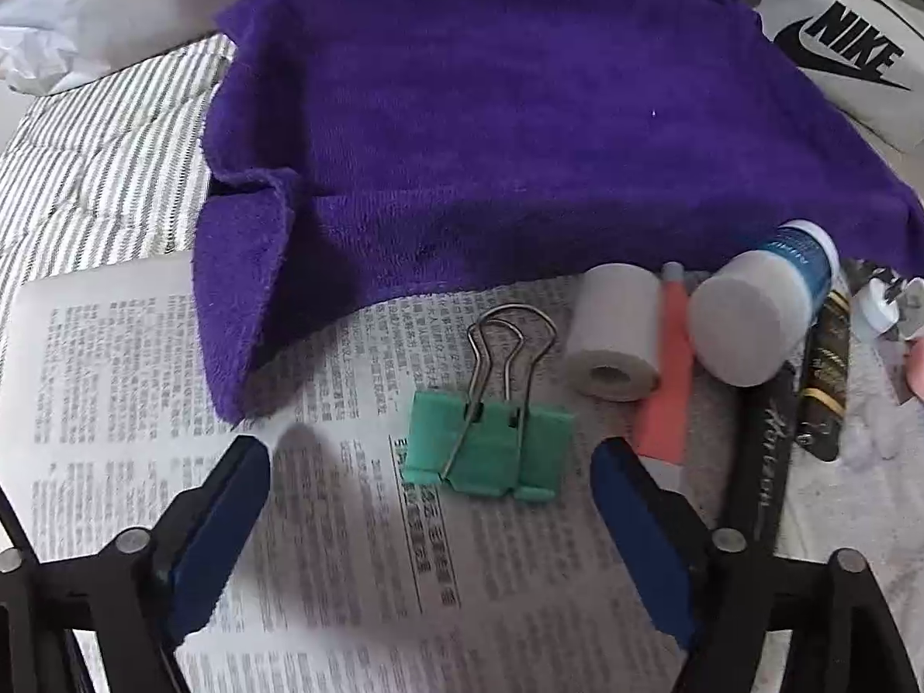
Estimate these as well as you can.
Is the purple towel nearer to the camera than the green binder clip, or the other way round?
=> green binder clip
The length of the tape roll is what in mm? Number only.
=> 40
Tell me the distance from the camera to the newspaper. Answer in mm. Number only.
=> 112
